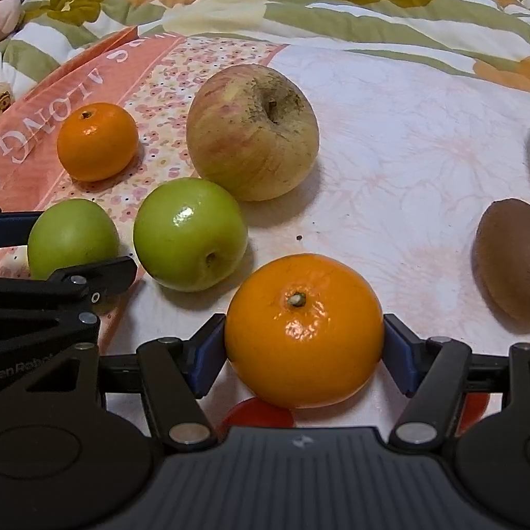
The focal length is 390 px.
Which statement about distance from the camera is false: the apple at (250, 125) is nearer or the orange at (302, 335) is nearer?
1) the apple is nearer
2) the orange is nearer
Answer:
1
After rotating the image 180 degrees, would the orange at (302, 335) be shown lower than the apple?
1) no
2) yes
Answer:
1
